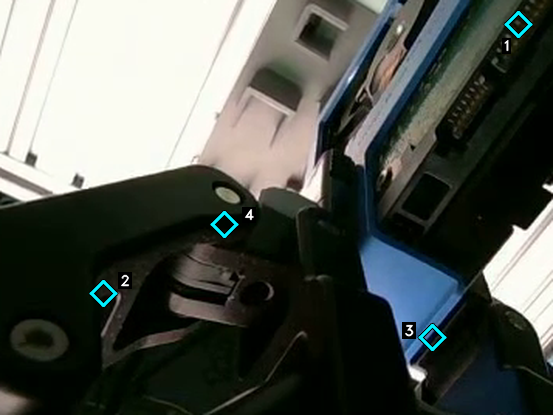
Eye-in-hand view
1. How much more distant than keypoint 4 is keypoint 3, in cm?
around 2.7 centimeters
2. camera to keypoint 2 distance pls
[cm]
around 9.0 centimeters
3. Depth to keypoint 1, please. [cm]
around 11.3 centimeters
